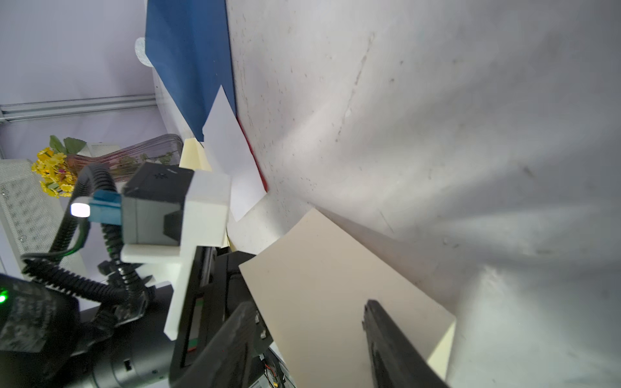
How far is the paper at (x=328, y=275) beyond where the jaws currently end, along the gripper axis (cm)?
3.0 cm
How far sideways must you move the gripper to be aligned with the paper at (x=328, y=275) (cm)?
1.2 cm to the right
